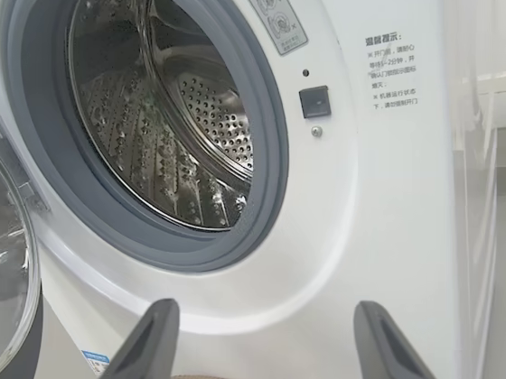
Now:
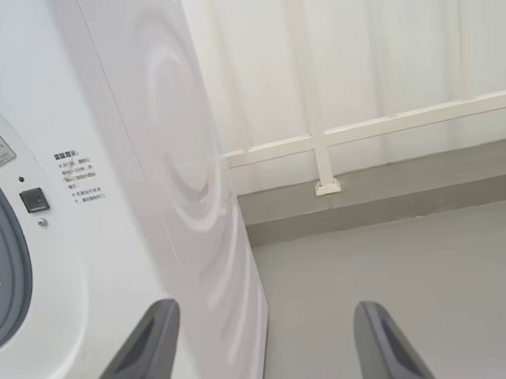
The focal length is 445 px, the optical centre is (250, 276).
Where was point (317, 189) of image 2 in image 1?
out of view
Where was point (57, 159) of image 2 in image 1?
[368, 44]
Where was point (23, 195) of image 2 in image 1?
[302, 94]
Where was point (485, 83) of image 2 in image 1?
out of view
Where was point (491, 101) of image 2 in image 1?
out of view
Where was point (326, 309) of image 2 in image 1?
out of view
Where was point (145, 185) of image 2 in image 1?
[462, 93]
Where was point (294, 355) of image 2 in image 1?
out of view
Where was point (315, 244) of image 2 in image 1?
out of view
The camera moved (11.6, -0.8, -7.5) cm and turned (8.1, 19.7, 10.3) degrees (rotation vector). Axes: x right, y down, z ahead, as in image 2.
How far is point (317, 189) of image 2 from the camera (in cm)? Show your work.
Same point in image 1: out of view, so can't triangulate
Depth ≈ 131.5 cm
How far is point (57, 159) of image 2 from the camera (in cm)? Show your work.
Same point in image 1: (368, 44)
Lens distortion: small
Corrected for the turn = (368, 44) rotated by (-8.1, -19.7, -10.3) degrees = (176, 119)
Disparity in x = 176 - 57 = 119 px
Pixels from centre = 176 - 250 = -74 px
Depth = (focal length × move right - pixels from centre × move ahead) / disparity = (445 × 11.6 - (-74) × (-7.5)) / 119 = (5162 - 555) / 119 = 4607 / 119 = 38.7 cm
